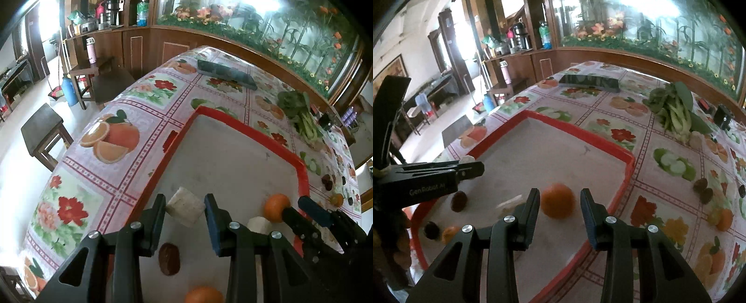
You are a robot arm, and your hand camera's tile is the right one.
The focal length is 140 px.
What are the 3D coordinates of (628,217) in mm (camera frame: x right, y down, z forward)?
(77, 69, 136)

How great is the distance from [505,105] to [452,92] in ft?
12.737

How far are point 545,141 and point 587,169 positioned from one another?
0.082 m

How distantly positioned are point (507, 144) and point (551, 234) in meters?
0.161

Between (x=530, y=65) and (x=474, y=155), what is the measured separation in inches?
51.88

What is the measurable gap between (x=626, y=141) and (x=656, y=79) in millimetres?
370

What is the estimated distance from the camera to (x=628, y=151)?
156 mm

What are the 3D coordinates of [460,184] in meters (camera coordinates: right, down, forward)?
(-0.156, 0.047, 0.186)

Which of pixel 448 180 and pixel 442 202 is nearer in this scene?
pixel 448 180

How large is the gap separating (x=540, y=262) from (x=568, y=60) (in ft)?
4.556

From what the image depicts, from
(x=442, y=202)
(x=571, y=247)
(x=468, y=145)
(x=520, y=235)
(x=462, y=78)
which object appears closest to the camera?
(x=520, y=235)

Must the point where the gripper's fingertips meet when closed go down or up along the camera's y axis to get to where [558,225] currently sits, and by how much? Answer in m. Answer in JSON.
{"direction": "down", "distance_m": 0.038}

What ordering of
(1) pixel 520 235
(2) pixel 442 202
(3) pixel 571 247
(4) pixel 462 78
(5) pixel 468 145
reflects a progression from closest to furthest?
(1) pixel 520 235
(3) pixel 571 247
(2) pixel 442 202
(5) pixel 468 145
(4) pixel 462 78

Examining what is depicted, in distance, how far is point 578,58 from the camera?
3.398 feet

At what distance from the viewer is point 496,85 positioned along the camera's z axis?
4.420 ft

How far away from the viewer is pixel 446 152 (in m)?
0.232

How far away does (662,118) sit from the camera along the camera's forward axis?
0.234m

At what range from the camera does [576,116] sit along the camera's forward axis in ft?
0.861

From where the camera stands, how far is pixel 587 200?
9.9 cm

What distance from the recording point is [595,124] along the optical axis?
24.1 cm

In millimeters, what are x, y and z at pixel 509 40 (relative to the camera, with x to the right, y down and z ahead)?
(-582, -1358, 1208)

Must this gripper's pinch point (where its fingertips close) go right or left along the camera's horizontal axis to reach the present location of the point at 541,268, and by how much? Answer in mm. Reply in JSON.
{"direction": "left", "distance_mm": 18}

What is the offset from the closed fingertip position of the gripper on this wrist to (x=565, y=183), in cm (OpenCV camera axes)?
(0.7, -0.3, 4.4)

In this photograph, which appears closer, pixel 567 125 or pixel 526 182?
pixel 526 182

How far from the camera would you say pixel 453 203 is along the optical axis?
0.481ft

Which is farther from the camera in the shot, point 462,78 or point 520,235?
point 462,78

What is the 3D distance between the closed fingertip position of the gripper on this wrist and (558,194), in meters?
0.003
